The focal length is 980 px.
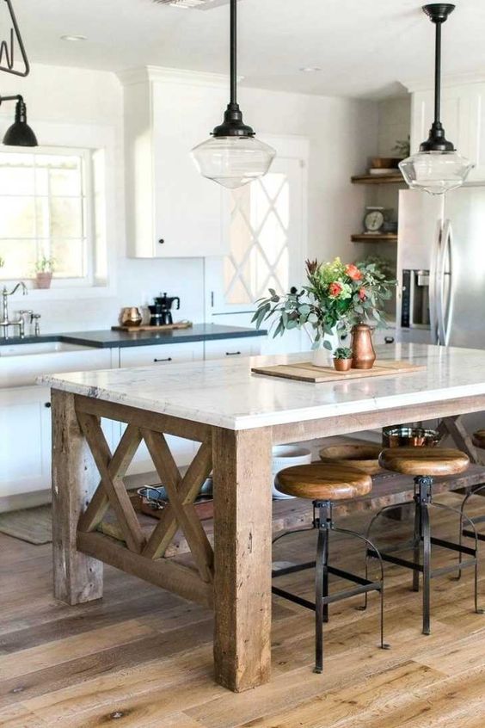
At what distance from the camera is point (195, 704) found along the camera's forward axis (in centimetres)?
313

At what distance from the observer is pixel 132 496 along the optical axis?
4.07 m

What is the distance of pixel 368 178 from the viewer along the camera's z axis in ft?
24.8

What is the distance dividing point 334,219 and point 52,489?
4329 millimetres

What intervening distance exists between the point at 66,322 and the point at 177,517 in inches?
121

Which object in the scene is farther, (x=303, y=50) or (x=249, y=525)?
(x=303, y=50)

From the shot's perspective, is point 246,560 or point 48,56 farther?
point 48,56

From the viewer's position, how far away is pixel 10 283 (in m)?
6.05

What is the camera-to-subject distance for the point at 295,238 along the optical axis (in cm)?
754

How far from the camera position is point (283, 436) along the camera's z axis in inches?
130

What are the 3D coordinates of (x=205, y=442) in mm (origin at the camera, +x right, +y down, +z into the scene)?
(-122, 263, 3273)

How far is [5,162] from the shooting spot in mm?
6047

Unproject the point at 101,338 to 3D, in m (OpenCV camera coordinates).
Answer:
(-0.85, -0.15, 5.91)

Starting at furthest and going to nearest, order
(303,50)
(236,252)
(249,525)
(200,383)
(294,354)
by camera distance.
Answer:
(236,252) → (303,50) → (294,354) → (200,383) → (249,525)

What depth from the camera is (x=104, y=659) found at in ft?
11.4

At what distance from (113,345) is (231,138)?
2.36 meters

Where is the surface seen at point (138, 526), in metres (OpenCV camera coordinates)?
(-0.40, 0.62, 3.74)

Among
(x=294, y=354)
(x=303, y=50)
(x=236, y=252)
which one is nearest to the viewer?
(x=294, y=354)

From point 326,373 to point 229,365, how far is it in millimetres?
586

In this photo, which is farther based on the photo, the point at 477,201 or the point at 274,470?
the point at 477,201

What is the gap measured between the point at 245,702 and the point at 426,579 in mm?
890

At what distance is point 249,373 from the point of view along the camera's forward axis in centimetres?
415

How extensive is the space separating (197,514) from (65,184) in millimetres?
3431
